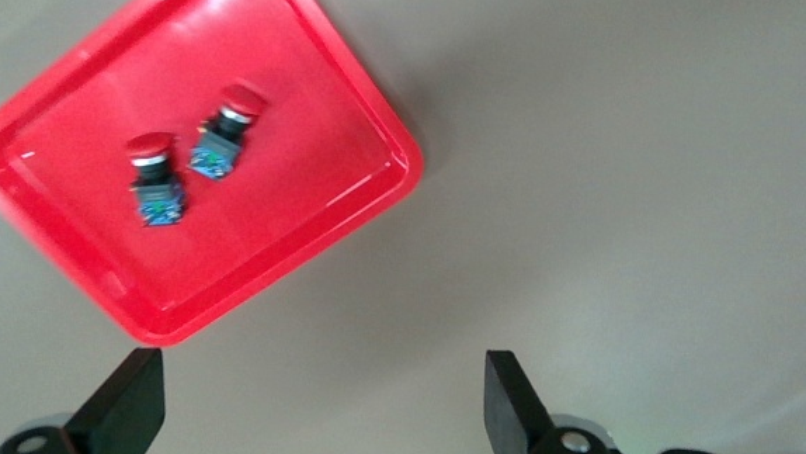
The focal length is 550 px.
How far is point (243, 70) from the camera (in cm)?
47.0
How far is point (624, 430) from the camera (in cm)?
63.5
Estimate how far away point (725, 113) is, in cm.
50.5
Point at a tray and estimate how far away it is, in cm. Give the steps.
Pixel: (330, 156)
Endpoints: (52, 258), (342, 40)
Size in pixels = √((342 − 52)² + (258 − 40)²) = 363 px
Real size ≈ 32.7 cm
Depth = focal length × real size ÷ size in pixels = 550 × 32.7 ÷ 363 = 49.5 cm
